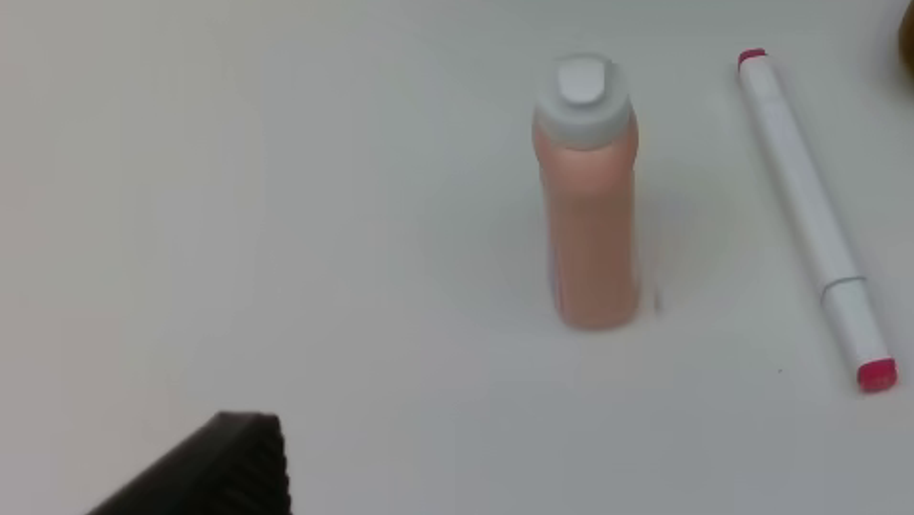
> side-to-side offset of the pink bottle @ (584, 131) from fingertips
That's 1.3 centimeters to the left.
> side-to-side offset of the white marker @ (838, 280) from fingertips
That's 7.8 centimeters to the right.
> Would the pink bottle @ (584, 131) remain out ahead of the end effector after it moves 10 centimeters forward? True or false?
True
> How far ahead, along the approach direction, is the white marker @ (838, 280) from the gripper fingers?
About 27.2 centimeters.
